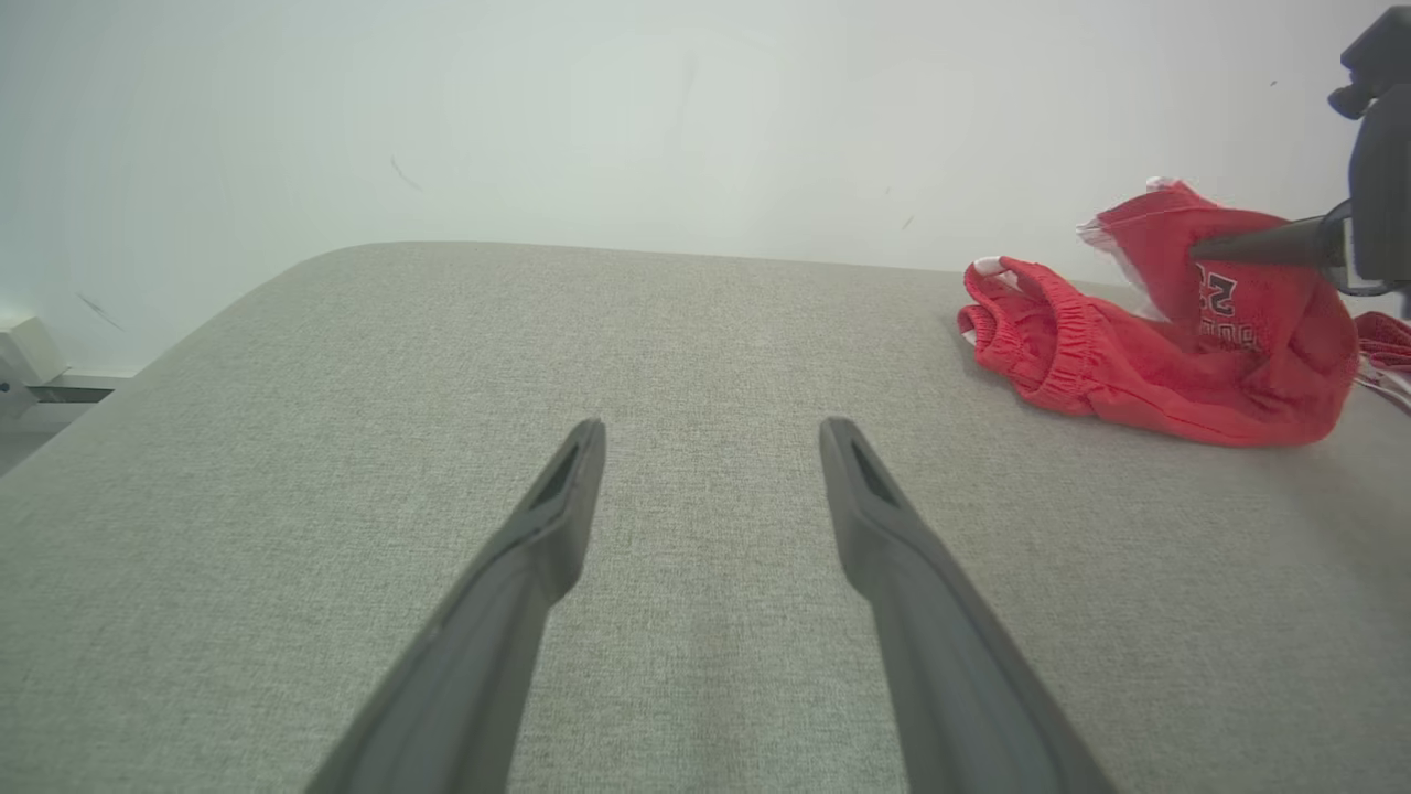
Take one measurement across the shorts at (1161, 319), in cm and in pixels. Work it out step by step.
Actual size ≈ 13.6 cm
Opposite edges: (1139, 428), (1188, 187)
Size in the image = √((1188 − 1139)² + (428 − 187)²) = 246 px
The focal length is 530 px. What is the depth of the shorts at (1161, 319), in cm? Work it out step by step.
Depth = focal length × actual size / size in the image = 530 × 13.6 / 246 = 29.3 cm
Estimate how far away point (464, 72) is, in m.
0.54
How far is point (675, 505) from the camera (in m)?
0.24
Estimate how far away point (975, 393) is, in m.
0.31
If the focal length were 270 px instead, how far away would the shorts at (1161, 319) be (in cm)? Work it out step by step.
Depth = focal length × actual size / size in the image = 270 × 13.6 / 246 = 14.9 cm
